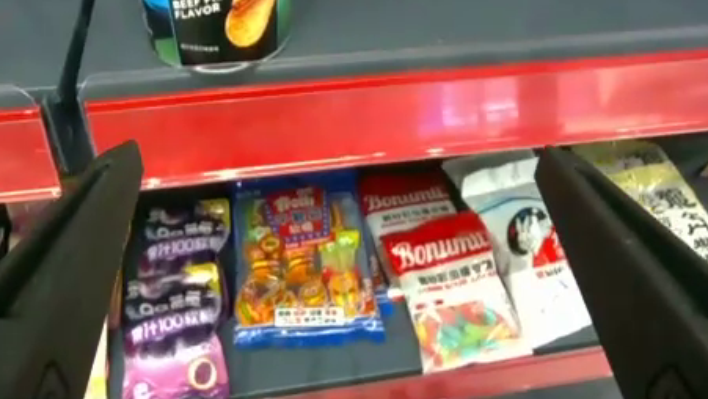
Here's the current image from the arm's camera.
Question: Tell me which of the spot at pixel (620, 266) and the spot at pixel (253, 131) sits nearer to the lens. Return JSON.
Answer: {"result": "spot at pixel (620, 266)"}

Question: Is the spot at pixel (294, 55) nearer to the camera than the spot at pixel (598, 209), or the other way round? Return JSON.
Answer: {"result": "spot at pixel (598, 209)"}

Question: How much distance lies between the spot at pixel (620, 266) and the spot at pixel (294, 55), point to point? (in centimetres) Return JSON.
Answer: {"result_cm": 15.7}

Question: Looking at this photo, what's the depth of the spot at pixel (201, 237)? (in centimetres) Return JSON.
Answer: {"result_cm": 59.7}

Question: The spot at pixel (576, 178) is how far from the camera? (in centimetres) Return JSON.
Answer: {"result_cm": 11.8}

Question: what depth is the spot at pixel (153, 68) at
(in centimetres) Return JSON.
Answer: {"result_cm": 20.4}

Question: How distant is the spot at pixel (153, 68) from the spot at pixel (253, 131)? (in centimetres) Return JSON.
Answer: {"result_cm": 4.9}

